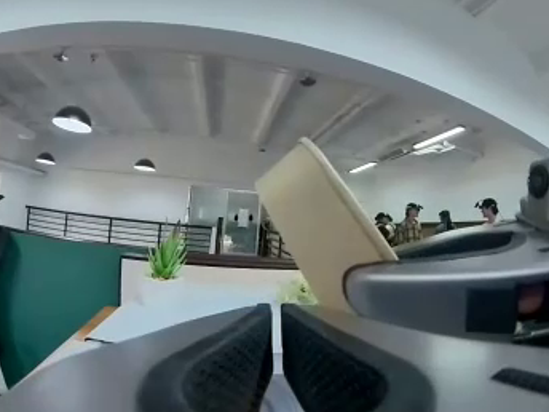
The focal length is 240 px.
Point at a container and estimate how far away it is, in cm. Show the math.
Location: (321, 224)
Opposite edges: (289, 248), (356, 201)
Size in pixels = √((356 - 289)² + (248 - 201)²) = 82 px
Actual size ≈ 4.4 cm
Depth = focal length · actual size / size in pixels = 240 · 4.4 / 82 = 12.9 cm
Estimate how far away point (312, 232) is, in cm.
12.6
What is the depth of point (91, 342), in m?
0.194
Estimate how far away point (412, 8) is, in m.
1.509
